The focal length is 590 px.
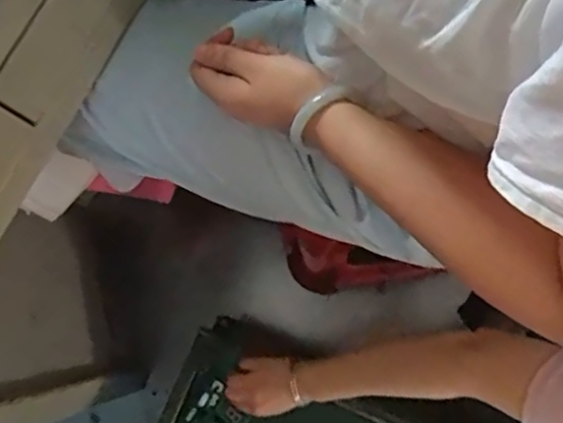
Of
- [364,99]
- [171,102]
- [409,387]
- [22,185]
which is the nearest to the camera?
[364,99]

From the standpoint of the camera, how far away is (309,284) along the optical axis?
3.420 ft

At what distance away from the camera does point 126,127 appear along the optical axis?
540 millimetres

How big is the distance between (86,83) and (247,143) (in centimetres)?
16.5

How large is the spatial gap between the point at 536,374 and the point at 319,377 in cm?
25.9

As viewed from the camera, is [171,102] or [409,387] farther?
[409,387]

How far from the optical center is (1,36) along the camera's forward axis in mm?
384

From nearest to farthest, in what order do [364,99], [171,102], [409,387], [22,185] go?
[364,99] < [22,185] < [171,102] < [409,387]

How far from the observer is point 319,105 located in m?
0.41

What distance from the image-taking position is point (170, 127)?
1.853ft

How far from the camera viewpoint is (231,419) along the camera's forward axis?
85.6 centimetres

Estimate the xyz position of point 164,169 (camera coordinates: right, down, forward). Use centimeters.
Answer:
(-10.9, -4.2, 57.1)

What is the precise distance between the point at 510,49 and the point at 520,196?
0.231 feet

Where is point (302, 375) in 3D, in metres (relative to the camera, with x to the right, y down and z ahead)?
(0.028, 0.197, 0.754)

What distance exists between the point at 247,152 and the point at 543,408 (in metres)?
0.38

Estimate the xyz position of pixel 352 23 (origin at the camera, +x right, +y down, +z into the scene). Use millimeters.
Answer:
(40, -107, 325)

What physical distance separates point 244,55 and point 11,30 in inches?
6.03

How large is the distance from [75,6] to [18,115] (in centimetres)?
8.9

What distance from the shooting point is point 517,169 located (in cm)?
19.7

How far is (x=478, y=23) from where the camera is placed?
0.763 feet

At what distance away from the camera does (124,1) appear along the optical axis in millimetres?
485

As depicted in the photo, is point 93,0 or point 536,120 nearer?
point 536,120

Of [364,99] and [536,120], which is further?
[364,99]
